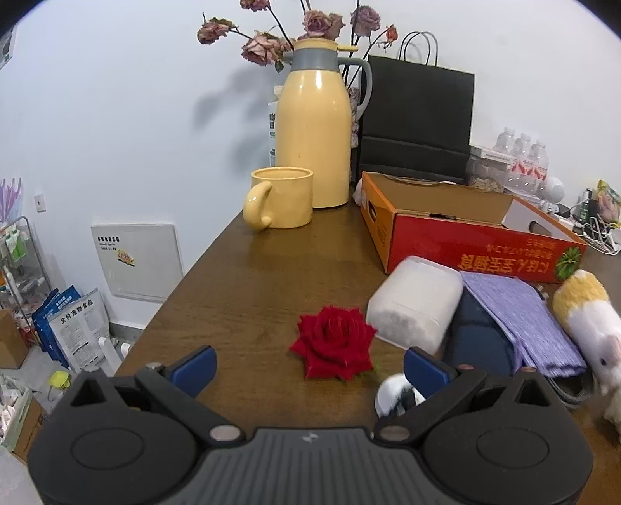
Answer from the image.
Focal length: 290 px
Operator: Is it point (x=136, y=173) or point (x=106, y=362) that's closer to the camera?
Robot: point (x=136, y=173)
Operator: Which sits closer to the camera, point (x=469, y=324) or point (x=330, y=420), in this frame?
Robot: point (x=330, y=420)
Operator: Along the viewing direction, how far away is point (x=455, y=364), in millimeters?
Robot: 172
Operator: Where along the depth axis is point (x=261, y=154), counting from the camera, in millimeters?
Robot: 713
